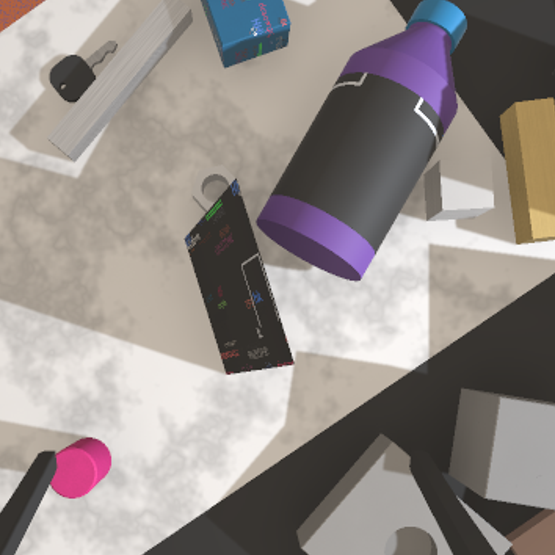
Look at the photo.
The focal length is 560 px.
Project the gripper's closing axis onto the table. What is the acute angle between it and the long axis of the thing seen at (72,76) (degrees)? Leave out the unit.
39

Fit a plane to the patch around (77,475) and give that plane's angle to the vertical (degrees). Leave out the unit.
90

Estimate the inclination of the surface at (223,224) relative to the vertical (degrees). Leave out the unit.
21

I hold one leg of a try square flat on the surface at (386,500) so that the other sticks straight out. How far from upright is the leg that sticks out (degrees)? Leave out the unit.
0

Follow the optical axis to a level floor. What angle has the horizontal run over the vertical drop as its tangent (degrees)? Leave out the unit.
7

